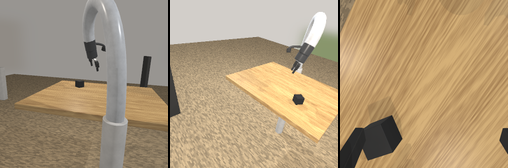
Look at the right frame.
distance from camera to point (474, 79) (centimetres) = 25.1
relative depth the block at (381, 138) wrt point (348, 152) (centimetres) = 14.8
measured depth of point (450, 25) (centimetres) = 24.8
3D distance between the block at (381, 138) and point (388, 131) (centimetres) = 1.5
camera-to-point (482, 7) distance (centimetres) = 23.7
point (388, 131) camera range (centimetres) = 25.1
